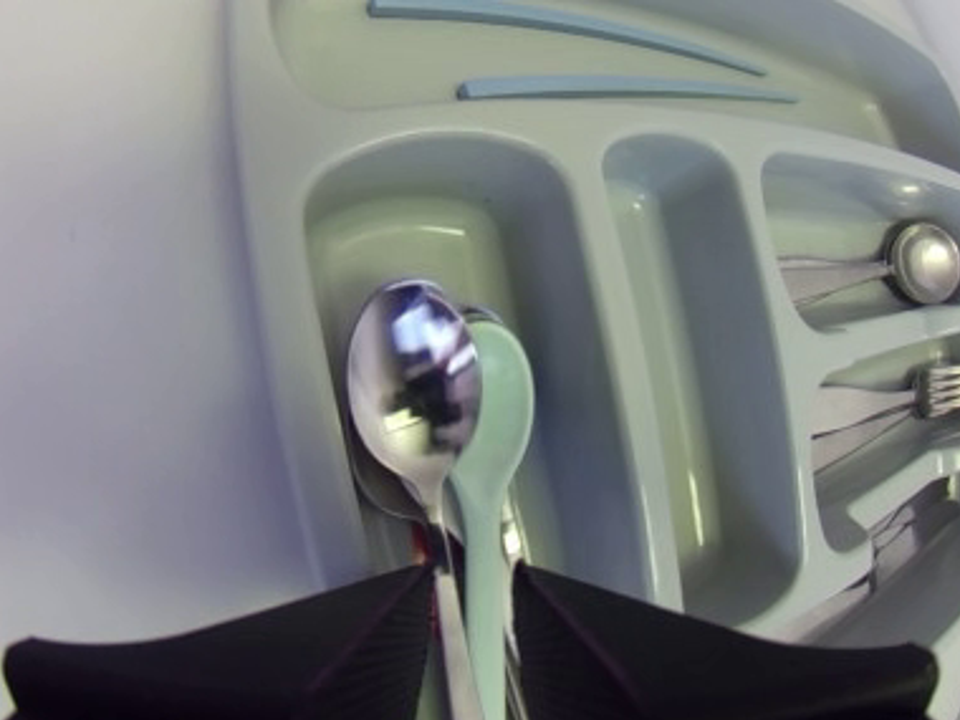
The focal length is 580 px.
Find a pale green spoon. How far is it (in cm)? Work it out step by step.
Position in the image: (488, 458)
Endpoints: (472, 670), (501, 323)
Apparent size = √((501 - 472)² + (670 - 323)²) = 348 px
Actual size ≈ 7.6 cm
Distance from the camera = focal length · actual size / apparent size = 580 · 7.6 / 348 = 12.7 cm
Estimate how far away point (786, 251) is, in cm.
19.6
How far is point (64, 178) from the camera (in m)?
0.109
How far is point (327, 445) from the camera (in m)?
0.105
